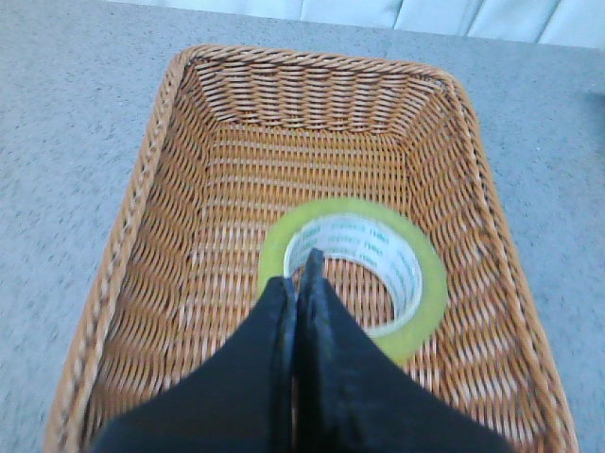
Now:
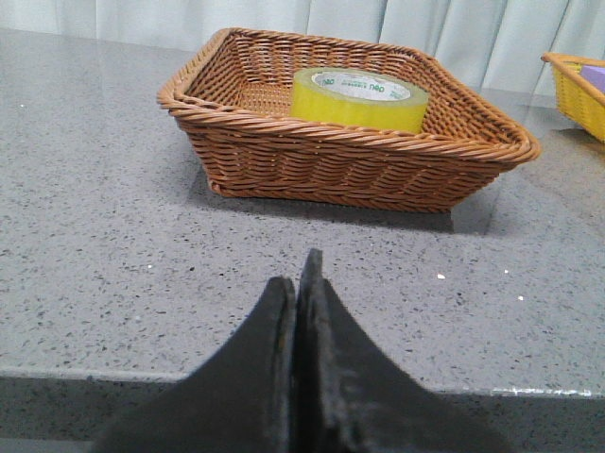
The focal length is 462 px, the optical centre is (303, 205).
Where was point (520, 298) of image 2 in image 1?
out of view
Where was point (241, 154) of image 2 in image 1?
out of view
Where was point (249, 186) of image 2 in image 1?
out of view
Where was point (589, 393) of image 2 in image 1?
out of view
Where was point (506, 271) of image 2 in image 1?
out of view
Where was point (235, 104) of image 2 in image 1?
[196, 203]
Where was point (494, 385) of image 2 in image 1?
out of view
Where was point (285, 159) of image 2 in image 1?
out of view
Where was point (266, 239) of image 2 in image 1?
out of view
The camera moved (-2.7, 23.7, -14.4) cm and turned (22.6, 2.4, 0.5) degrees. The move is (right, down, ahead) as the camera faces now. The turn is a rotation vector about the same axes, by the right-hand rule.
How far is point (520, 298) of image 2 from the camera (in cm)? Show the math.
Match in image 1: out of view, so can't triangulate
Estimated depth ≈ 25.5 cm
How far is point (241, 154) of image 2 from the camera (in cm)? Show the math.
Match in image 1: out of view, so can't triangulate
Estimated depth ≈ 28.2 cm
